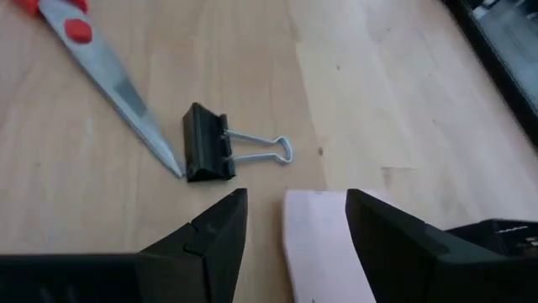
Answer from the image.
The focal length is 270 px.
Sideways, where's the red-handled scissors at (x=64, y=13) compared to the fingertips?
Left: 109 mm

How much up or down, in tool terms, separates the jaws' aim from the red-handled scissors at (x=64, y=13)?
Up: 73 mm

